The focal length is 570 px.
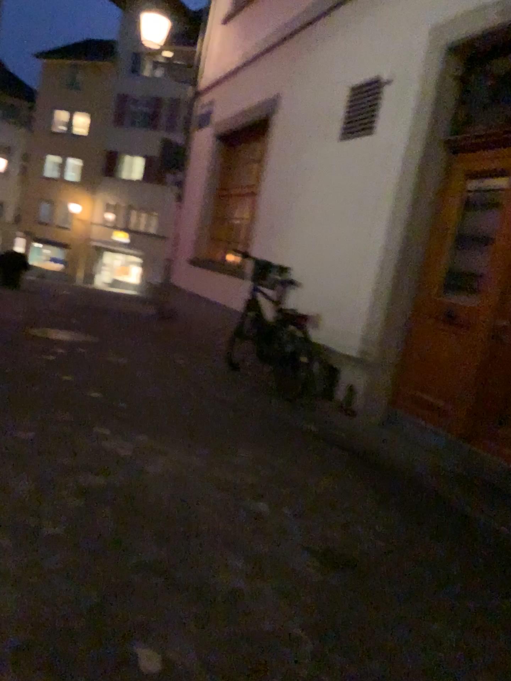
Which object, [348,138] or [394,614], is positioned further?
[348,138]

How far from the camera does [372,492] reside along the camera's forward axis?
3.19 meters

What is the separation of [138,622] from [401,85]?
3.99 meters

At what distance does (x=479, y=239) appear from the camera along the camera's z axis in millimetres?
3967

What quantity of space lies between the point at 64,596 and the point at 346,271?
3.36 m

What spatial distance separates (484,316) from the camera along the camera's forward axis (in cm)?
378

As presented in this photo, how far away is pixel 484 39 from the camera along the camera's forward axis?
388 centimetres

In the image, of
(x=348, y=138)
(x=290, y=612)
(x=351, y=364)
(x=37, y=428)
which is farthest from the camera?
(x=348, y=138)

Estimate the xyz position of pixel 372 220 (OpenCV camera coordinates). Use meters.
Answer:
(0.90, -0.86, 4.36)

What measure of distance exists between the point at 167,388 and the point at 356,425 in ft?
4.98

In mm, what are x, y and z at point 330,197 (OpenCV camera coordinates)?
(654, -1182, 4945)

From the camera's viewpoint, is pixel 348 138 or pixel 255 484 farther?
pixel 348 138

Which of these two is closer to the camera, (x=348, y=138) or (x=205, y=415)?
(x=205, y=415)

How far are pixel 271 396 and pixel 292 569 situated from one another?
2646 millimetres

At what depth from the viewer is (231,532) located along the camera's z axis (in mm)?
2469

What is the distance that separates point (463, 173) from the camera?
408 cm

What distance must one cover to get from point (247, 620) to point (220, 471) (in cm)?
127

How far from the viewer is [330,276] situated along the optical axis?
189 inches

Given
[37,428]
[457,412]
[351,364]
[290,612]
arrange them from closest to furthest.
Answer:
[290,612] → [37,428] → [457,412] → [351,364]

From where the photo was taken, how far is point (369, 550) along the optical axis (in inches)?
98.3

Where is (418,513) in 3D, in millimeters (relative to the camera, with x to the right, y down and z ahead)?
(861, 952, 3008)

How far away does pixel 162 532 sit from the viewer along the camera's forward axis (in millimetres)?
2367

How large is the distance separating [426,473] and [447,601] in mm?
1388
